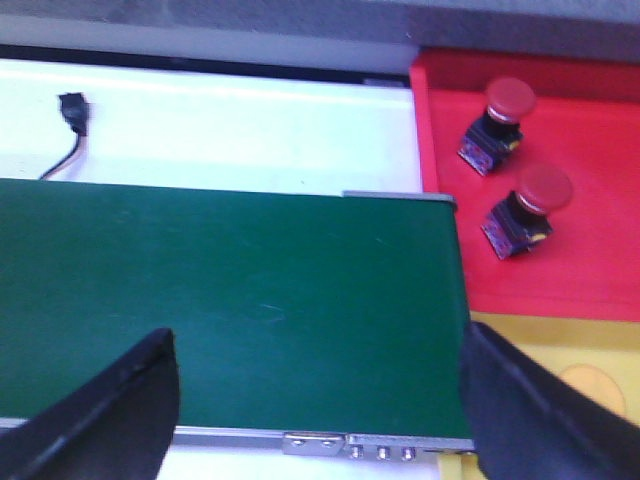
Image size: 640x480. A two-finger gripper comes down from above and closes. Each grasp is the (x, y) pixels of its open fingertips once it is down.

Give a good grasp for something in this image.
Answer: [[492, 184], [564, 233]]

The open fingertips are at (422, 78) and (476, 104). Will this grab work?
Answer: No

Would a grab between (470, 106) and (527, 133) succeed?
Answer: Yes

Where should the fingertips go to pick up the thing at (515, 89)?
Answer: [[454, 123], [542, 119]]

